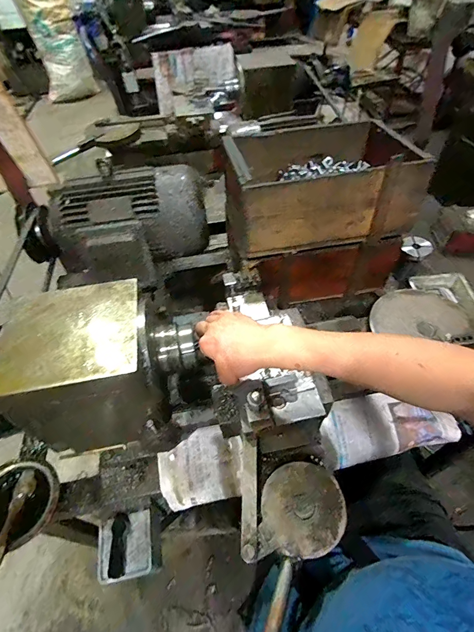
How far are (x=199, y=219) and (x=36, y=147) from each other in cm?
42.7

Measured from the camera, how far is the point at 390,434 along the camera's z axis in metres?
0.602

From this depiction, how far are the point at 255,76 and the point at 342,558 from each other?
1.348m

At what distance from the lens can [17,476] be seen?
0.568 m

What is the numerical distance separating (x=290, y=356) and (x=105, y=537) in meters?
0.501

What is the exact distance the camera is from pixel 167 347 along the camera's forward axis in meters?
0.463

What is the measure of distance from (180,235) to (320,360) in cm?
45.9

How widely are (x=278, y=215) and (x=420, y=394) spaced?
399 mm

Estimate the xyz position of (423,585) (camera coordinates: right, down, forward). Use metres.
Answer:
(0.163, 0.236, 0.294)

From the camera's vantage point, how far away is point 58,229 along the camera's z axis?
686 millimetres

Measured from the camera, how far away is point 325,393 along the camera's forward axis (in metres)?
0.528

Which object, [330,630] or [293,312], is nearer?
[330,630]

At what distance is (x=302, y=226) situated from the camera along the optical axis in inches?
25.34

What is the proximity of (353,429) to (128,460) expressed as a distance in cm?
41.2

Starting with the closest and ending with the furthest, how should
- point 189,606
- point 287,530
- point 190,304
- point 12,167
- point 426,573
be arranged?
point 426,573
point 287,530
point 12,167
point 189,606
point 190,304

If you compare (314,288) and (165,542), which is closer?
(314,288)

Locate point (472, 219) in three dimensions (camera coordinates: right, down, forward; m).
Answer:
(1.405, -0.577, 2.001)

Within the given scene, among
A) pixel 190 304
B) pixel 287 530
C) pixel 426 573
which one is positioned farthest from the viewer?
pixel 190 304

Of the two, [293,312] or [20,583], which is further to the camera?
[20,583]

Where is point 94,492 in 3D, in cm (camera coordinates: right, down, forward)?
(-25.8, 31.9, 60.6)

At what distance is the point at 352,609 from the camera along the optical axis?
0.319 metres

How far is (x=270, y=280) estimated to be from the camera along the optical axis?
2.464ft

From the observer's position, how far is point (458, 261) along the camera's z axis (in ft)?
6.966
